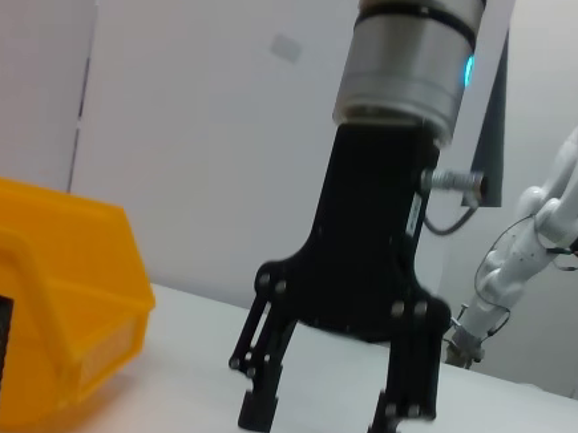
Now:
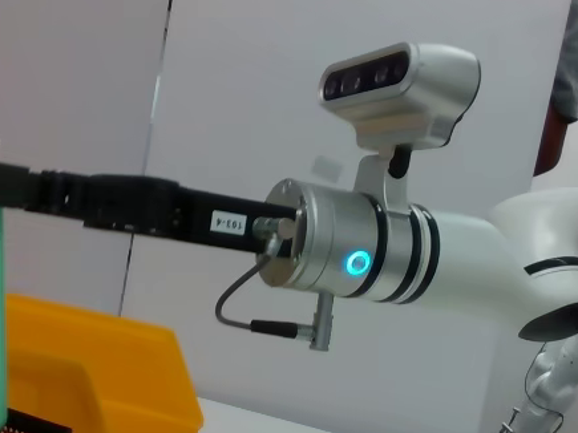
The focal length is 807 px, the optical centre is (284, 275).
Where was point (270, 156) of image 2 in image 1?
[227, 31]
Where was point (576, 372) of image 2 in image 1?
[525, 269]
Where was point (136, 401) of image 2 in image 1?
[84, 281]
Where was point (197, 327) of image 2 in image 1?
[149, 212]
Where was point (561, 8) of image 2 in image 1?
out of view
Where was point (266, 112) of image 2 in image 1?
out of view
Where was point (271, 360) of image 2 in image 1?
[226, 247]
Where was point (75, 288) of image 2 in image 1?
[19, 167]
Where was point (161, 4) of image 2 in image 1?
out of view
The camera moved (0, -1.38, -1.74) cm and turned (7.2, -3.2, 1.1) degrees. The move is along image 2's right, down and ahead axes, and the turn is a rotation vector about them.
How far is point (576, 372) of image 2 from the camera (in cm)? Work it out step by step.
In image 1: (525, 269)
Lens distortion: small
Without the rotation = (525, 269) rotated by (-7.2, 3.2, -1.1) degrees = (578, 367)
Disparity in y = 367 - 372 = -5 px, too small to triangulate
Estimated depth ≈ 185.3 cm
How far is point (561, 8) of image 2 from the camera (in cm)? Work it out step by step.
In image 1: out of view, so can't triangulate
Estimated depth ≈ 78.9 cm
